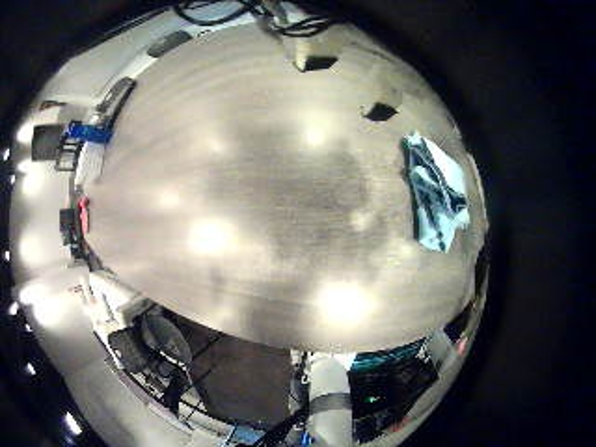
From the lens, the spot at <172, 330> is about 34in away.
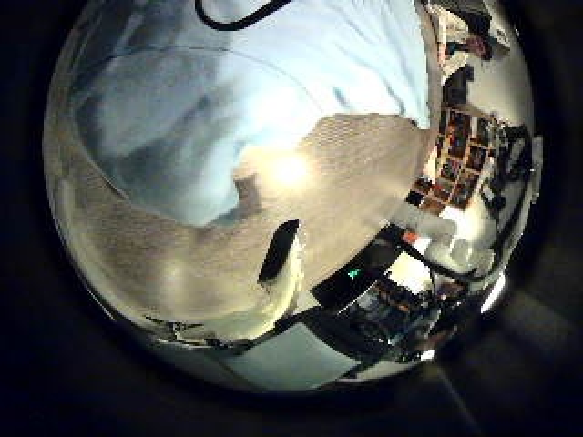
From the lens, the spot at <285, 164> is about 3in away.
